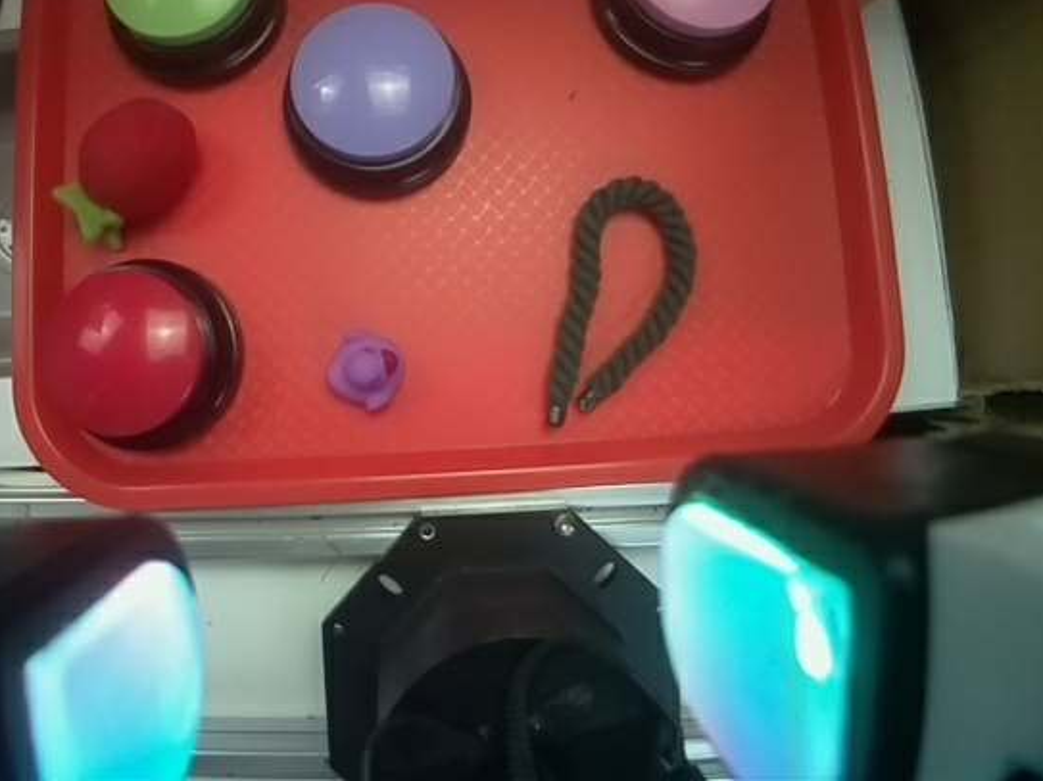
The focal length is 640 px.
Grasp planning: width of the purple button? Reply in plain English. The true width of the purple button is 2.9 inches.
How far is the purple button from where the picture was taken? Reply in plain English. From where the picture was taken, the purple button is about 10.3 inches away.
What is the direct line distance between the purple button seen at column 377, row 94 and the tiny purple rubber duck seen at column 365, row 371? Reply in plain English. The tiny purple rubber duck lies at a distance from the purple button of about 4.6 inches.
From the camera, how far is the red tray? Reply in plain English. By my estimate, the red tray is 11.3 inches from the camera.
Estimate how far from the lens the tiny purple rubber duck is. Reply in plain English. In this image, the depth of the tiny purple rubber duck is roughly 10.6 inches.
